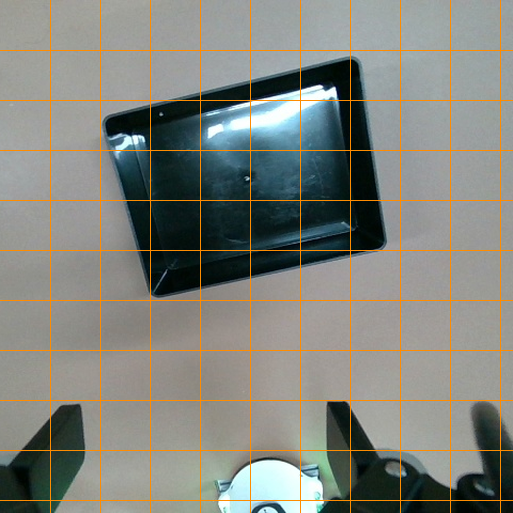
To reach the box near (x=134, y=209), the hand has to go left.
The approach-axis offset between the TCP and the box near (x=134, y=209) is 40.3 centimeters.
